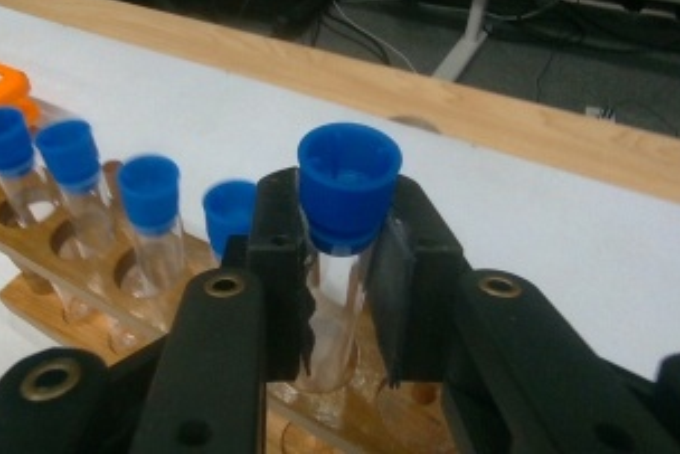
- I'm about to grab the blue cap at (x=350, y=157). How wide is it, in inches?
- 0.5 inches
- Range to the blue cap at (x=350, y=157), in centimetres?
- 7.2 centimetres from the camera.
